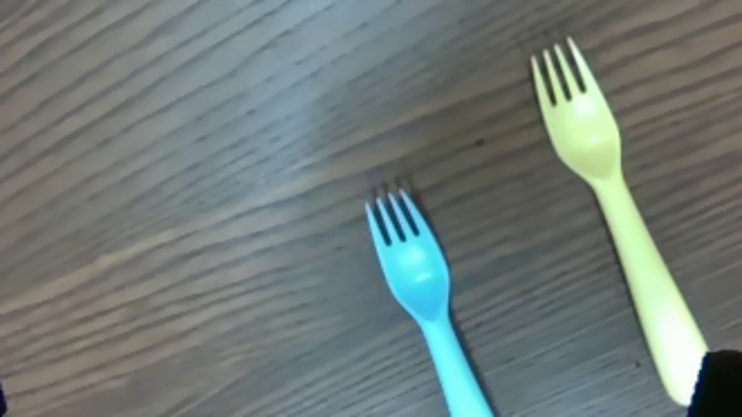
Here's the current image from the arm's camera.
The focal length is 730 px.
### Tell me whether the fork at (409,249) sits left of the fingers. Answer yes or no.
no

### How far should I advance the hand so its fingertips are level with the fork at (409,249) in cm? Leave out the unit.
17.6

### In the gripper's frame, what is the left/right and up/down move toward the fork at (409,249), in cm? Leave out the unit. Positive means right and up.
[2.9, -9.6]

